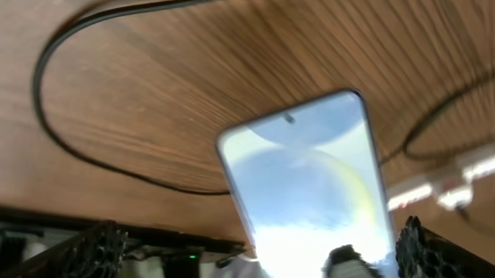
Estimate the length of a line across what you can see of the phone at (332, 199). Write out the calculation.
Real size: about 7.5 cm
Edges: (242, 220), (383, 188)
Size in the image = sqrt((383 - 242)^2 + (220 - 188)^2) = 145 px
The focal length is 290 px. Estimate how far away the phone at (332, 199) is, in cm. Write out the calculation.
Distance from the camera = focal length * real size / size in the image = 290 * 7.5 / 145 = 15.0 cm
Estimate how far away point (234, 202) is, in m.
0.438
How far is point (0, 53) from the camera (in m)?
0.178
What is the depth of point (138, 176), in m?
0.327
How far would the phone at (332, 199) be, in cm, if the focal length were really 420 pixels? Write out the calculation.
Distance from the camera = focal length * real size / size in the image = 420 * 7.5 / 145 = 21.7 cm
